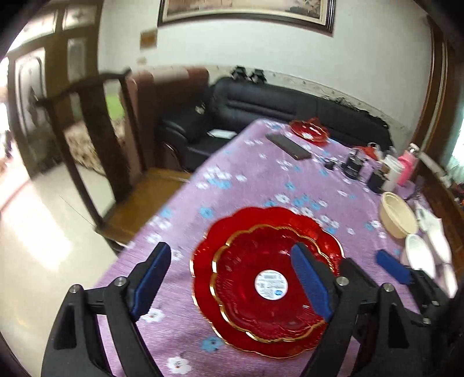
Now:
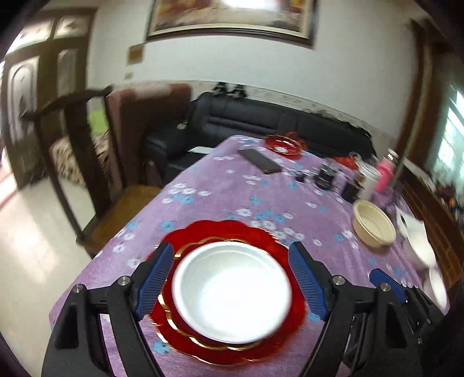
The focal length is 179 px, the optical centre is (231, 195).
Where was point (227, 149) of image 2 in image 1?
[255, 133]
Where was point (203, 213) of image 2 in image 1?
[243, 199]
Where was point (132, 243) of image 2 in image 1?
[170, 233]
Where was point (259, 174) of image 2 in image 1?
[290, 159]
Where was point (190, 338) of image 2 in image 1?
[246, 332]
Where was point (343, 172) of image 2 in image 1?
[368, 162]
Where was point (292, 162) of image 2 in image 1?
[320, 149]
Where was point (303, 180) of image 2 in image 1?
[332, 168]
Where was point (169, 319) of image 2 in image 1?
[222, 312]
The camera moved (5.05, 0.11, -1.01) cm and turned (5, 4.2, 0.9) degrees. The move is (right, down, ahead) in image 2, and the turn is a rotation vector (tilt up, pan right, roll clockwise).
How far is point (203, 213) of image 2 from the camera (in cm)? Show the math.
Same point in image 1: (243, 199)
Lens distortion: small
Corrected for the turn = (243, 199) rotated by (-5, -4.2, -0.9) degrees = (230, 215)
Shift in x = 230 - 203 = 27 px
Pixels from centre = 230 - 231 = -1 px
Depth = (focal length * move right - pixels from centre * move ahead) / shift = (179 * 5.05 - (-1) * (-1.01)) / 27 = (903.95 - 1.01) / 27 = 902.94 / 27 = 33.4 cm
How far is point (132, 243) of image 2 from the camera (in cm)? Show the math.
Same point in image 1: (170, 233)
Lens distortion: too large to triangulate
Depth by eye: about 24.7 cm
